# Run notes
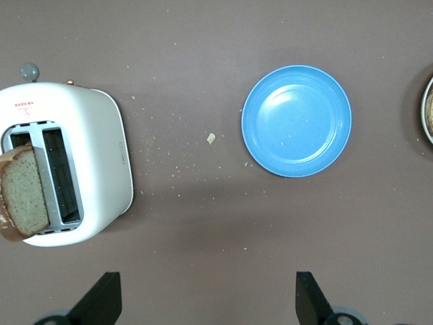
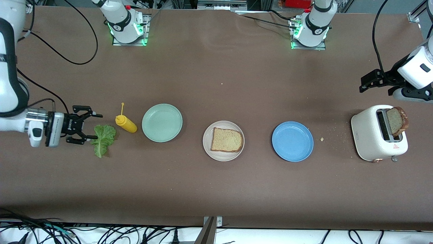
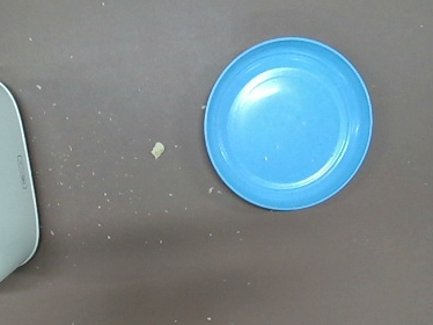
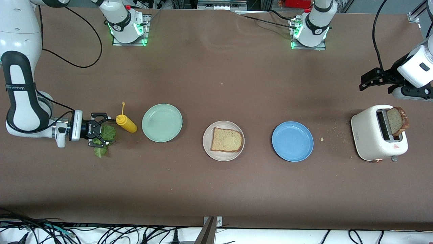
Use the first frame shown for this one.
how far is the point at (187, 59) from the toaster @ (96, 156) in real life That's roughly 24.1cm.
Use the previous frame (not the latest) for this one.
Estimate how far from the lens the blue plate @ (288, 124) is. About 55.2cm from the camera.
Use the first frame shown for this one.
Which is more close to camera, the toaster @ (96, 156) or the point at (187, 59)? The toaster @ (96, 156) is the nearer one.
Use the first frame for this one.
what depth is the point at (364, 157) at 55.4cm from the camera.
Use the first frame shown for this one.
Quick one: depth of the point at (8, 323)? Looks like 60.6cm.
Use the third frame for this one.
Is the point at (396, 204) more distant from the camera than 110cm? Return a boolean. False
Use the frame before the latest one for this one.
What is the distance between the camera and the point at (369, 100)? Approximately 56.8cm.
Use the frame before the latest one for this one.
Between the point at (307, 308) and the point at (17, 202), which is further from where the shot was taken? The point at (307, 308) is further.
